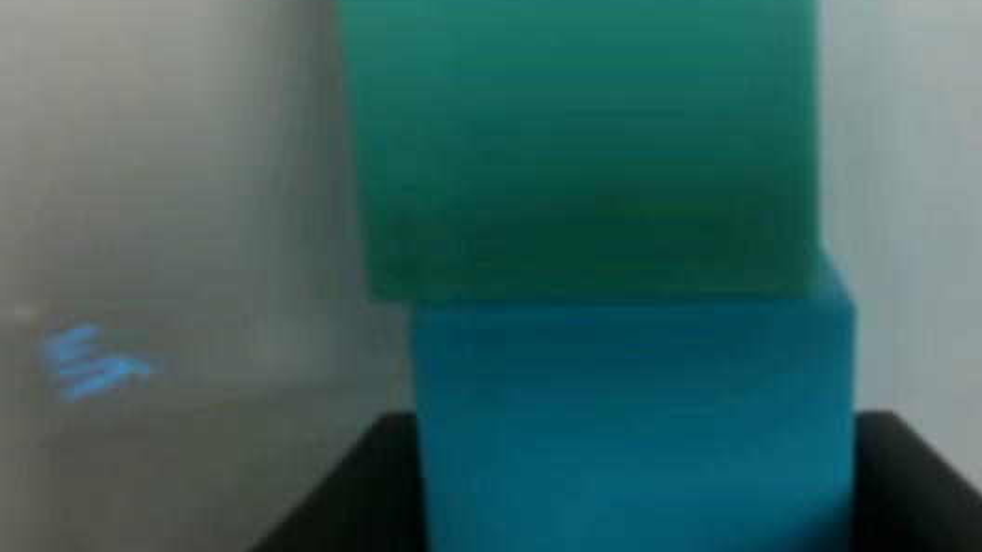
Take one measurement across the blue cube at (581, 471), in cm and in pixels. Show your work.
Actual size ≈ 4.0 cm
Edge pixels: (423, 471), (852, 471)
Apparent size = 852 − 423 = 429 px
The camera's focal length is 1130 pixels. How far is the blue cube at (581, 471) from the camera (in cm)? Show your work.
Distance = focal length × actual size / apparent size = 1130 × 4.0 / 429 = 10.5 cm
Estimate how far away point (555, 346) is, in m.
0.102
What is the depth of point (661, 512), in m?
0.105
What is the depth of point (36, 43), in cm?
12.8
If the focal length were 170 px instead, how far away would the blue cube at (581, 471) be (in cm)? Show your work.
Distance = focal length × actual size / apparent size = 170 × 4.0 / 429 = 1.6 cm
